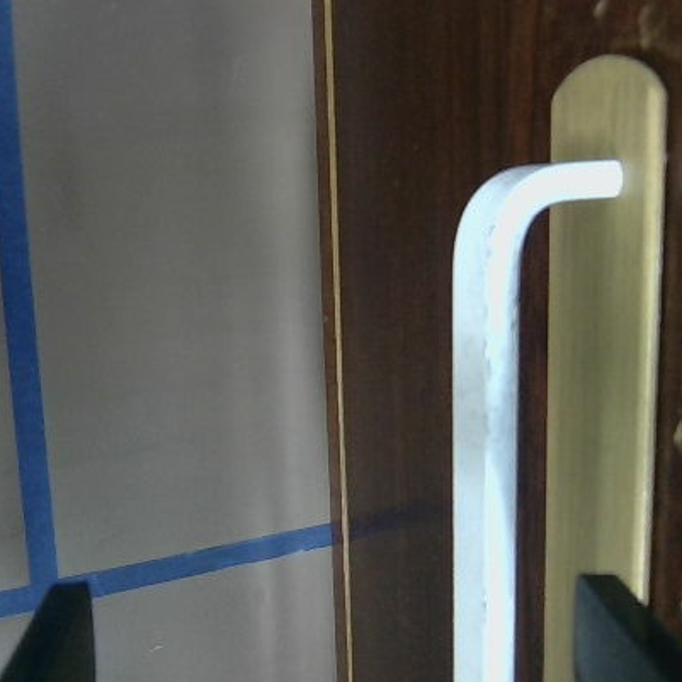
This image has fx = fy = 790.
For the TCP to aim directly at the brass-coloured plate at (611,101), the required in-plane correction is 0.057 m right and 0.099 m up.
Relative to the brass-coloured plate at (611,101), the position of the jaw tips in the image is lower.
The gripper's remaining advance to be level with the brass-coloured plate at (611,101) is 0.009 m.
